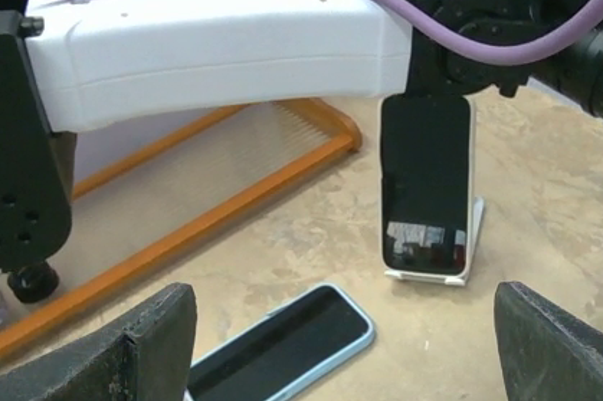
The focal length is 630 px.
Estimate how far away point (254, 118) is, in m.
0.758
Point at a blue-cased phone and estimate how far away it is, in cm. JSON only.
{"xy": [281, 355], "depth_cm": 49.6}
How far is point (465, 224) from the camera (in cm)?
49.4
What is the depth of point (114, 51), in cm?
27.5
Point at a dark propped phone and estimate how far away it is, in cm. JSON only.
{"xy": [428, 184], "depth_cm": 49.0}
